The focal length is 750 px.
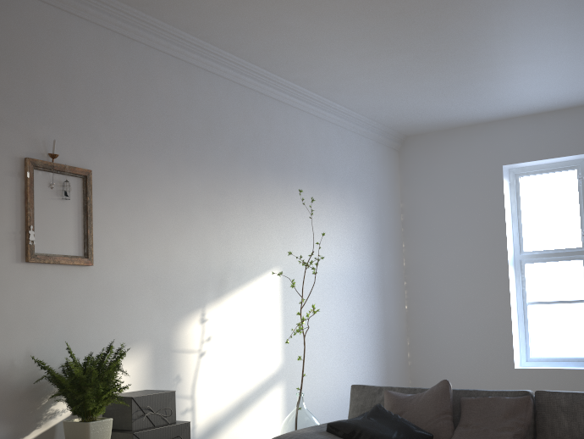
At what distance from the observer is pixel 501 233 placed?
21.3ft

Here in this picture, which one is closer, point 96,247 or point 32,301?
point 32,301

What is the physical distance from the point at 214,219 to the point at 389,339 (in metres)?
2.60

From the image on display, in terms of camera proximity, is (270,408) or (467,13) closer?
(467,13)

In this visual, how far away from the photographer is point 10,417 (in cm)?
309

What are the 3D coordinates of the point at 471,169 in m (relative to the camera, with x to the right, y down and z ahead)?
(1.56, -0.43, 6.67)

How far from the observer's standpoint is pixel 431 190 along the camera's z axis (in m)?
6.84

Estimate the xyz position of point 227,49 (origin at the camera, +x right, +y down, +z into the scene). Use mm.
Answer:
(-392, -1020, 4570)

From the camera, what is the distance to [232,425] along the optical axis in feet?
14.5

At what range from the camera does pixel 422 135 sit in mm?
6938

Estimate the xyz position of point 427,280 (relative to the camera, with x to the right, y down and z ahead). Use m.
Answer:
(1.21, 0.54, 6.77)

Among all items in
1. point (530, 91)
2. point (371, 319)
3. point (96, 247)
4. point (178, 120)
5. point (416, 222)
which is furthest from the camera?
point (416, 222)

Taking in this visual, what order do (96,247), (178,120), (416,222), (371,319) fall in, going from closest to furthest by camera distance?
(96,247) → (178,120) → (371,319) → (416,222)

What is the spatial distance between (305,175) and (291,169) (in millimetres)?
200

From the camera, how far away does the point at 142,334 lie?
151 inches

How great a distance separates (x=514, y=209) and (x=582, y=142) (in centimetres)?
79

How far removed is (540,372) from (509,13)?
318cm

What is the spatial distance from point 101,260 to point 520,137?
162 inches

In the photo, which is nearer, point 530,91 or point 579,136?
point 530,91

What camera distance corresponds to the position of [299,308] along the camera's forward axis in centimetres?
523

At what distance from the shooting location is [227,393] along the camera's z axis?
14.5ft

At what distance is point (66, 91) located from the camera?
11.7 feet

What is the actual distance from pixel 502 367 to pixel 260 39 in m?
3.57
